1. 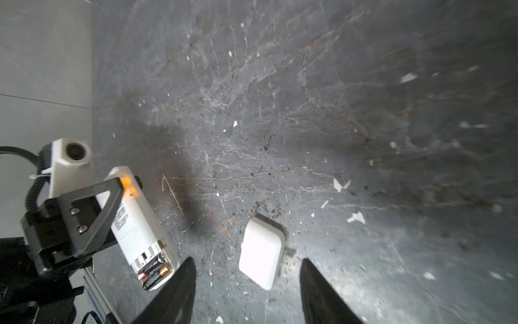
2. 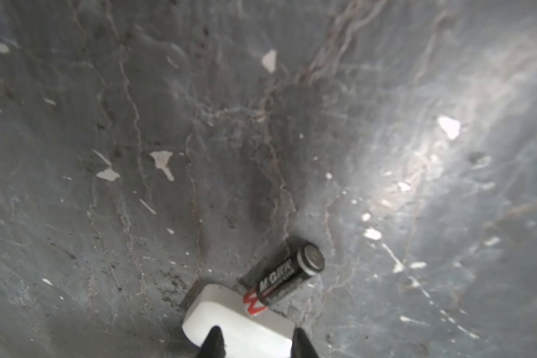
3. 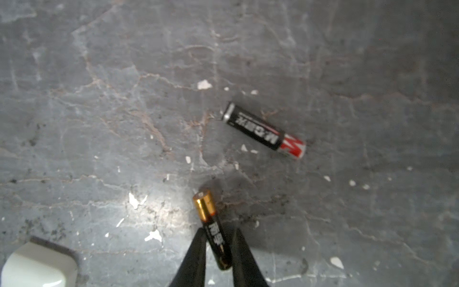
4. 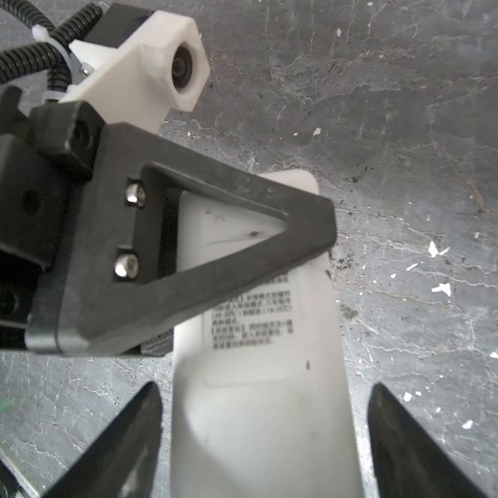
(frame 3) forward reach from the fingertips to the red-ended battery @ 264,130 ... 0.009 m
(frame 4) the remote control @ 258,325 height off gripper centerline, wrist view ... Up: 0.017 m
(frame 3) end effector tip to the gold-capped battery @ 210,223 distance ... 0.011 m
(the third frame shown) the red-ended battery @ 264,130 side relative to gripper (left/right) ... Right
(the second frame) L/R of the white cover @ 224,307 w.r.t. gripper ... Left
